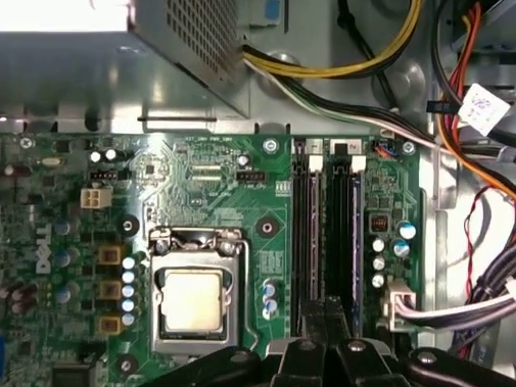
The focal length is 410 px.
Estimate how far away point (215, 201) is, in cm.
21.5
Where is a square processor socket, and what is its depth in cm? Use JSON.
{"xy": [192, 299], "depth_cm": 20.8}
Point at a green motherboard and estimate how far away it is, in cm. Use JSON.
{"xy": [94, 226], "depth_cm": 21.5}
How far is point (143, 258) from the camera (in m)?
0.213
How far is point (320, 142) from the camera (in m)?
0.211
